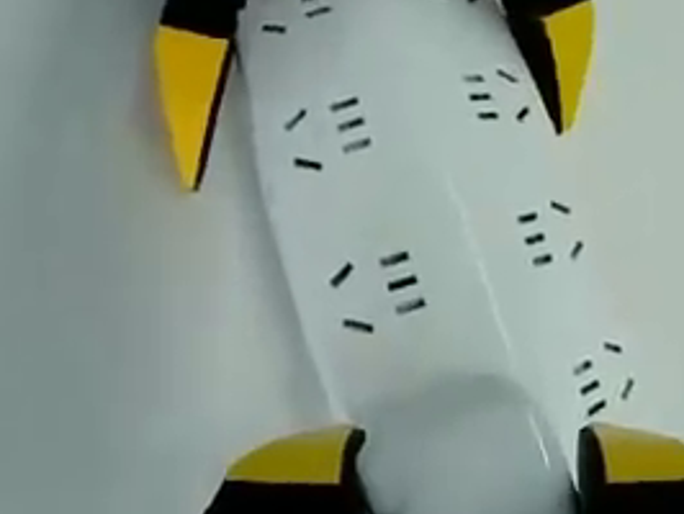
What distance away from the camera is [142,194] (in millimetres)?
169

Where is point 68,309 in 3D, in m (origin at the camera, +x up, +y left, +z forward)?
(-0.019, 0.090, 0.160)

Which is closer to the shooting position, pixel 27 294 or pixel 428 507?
pixel 428 507

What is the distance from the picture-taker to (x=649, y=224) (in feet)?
0.595

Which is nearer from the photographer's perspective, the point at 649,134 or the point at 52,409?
the point at 52,409

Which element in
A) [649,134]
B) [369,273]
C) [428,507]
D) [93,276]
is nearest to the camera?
[428,507]

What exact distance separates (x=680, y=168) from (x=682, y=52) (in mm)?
63

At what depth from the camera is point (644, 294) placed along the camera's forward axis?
17.6cm

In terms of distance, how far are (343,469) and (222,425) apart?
0.074 meters

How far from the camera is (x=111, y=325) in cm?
16.0

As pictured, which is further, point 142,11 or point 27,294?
point 142,11

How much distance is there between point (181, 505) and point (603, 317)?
14.1 centimetres

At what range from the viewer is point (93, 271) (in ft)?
0.535

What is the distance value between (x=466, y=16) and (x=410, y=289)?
8.9 cm

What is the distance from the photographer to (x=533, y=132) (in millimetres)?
153

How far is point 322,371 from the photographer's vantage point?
14.5 centimetres

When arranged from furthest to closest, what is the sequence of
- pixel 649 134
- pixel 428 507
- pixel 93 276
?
pixel 649 134, pixel 93 276, pixel 428 507

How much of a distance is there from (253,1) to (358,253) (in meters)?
0.088

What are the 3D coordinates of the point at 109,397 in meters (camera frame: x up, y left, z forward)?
(-0.044, 0.075, 0.156)

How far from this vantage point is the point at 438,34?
0.153m

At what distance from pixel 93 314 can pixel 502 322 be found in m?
0.123

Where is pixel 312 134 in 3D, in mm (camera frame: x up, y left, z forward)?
(34, 9, 150)

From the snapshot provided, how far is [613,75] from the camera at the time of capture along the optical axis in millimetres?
193
